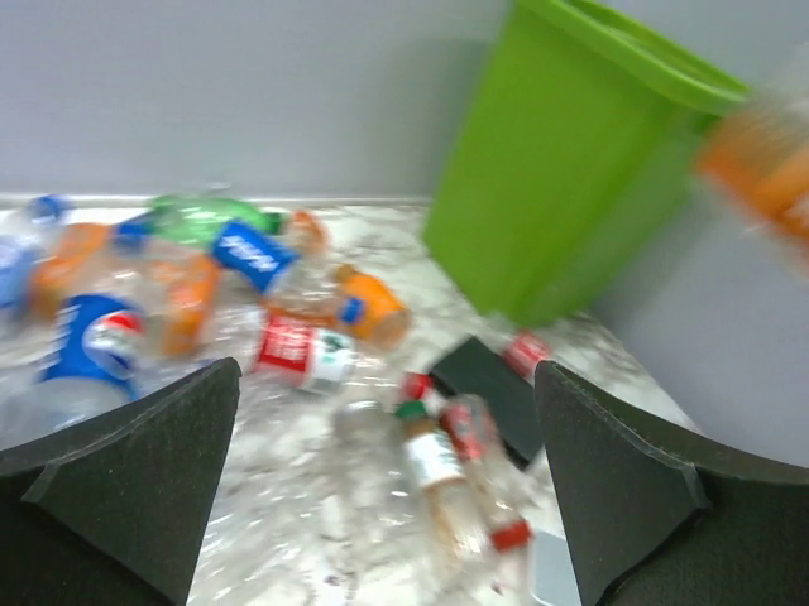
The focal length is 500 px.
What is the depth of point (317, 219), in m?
0.734
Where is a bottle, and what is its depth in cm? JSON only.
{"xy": [32, 227], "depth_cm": 47.5}
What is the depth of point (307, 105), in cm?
65.9
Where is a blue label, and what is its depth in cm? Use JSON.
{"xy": [243, 249], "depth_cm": 52.1}
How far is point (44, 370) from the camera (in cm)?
36.8
